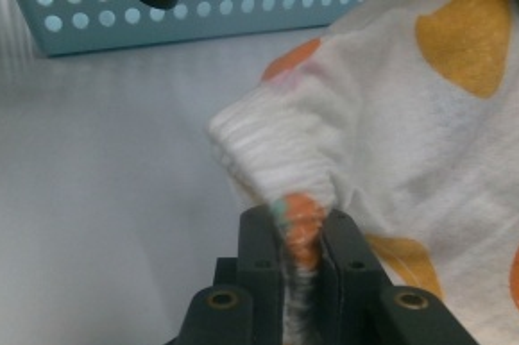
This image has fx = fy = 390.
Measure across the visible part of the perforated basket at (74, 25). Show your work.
Physical size ~ 17.8 cm
Edges: (29, 27), (301, 27)
Apparent size = 301 - 29 = 272 px
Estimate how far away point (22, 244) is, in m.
0.170
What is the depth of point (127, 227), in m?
0.180
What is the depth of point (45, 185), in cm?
18.9
